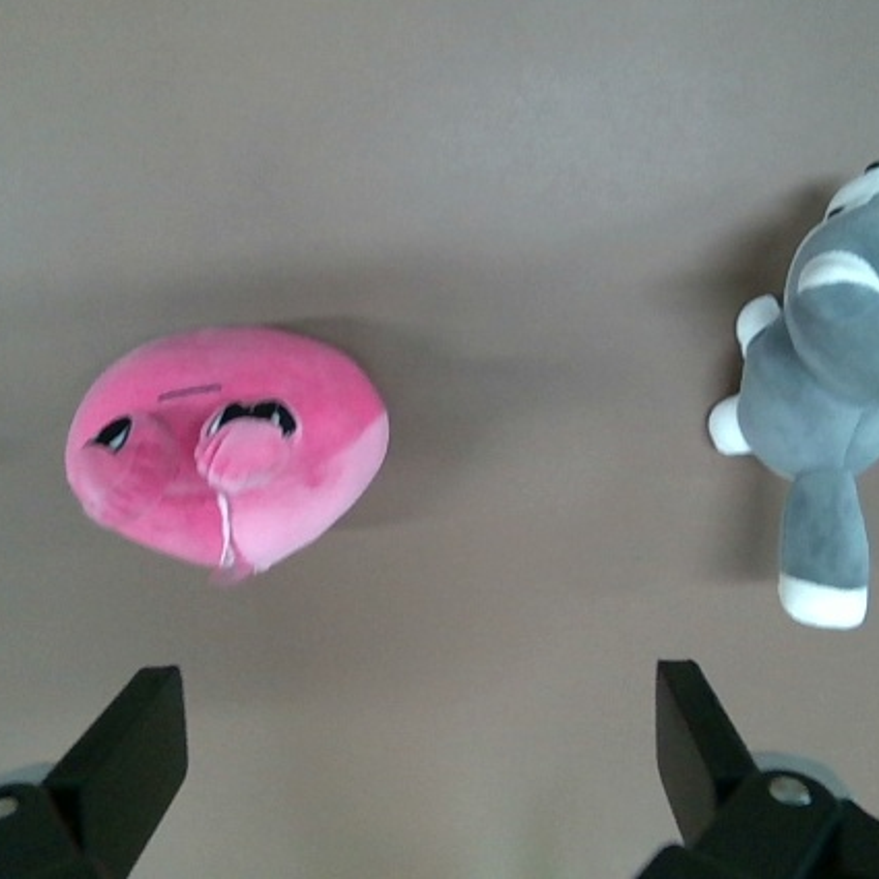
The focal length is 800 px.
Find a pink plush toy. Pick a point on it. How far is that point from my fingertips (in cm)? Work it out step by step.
Where the fingertips would meet: pixel (421, 677), depth ≈ 16.4 cm
Pink plush toy: pixel (224, 443), depth ≈ 37.7 cm
Forward = object depth − fingertip depth = 37.7 − 16.4 = 21.3 cm
Right of the fingertips ≈ -10.7 cm
Down from the fingertips ≈ -3.2 cm
Straight-line distance = √(forward² + right² + down²) = √(21.3² + (-10.7)² + (-3.2)²) = 24.1 cm
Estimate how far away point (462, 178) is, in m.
0.531
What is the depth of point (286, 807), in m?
0.643
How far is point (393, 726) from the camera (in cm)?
62.7
